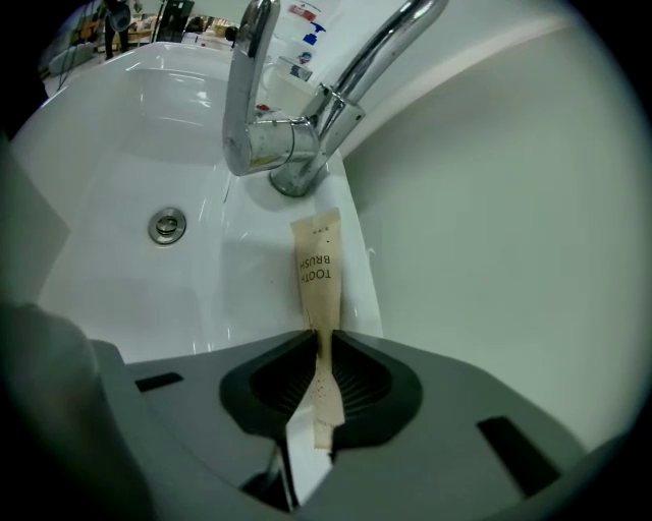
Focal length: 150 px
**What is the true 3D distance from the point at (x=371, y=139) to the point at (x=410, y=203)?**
approx. 21.8 centimetres

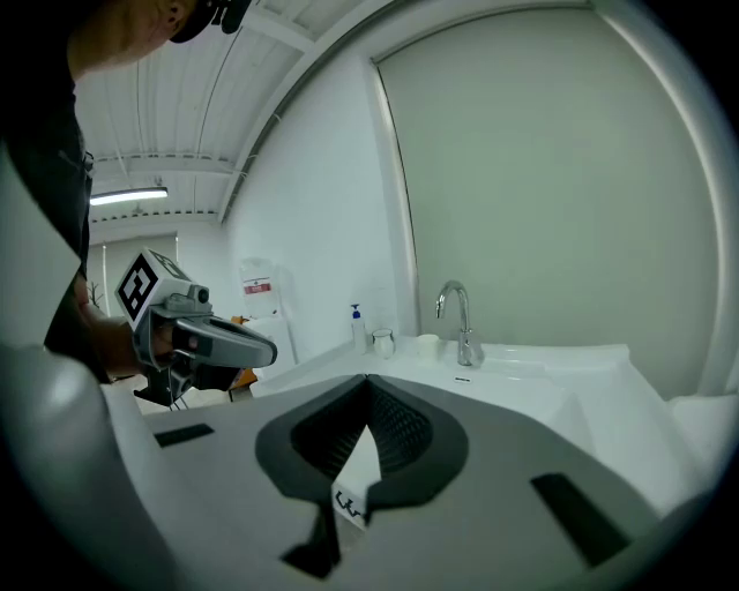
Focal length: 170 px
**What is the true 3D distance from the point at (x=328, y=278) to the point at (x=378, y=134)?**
approx. 74.5 centimetres

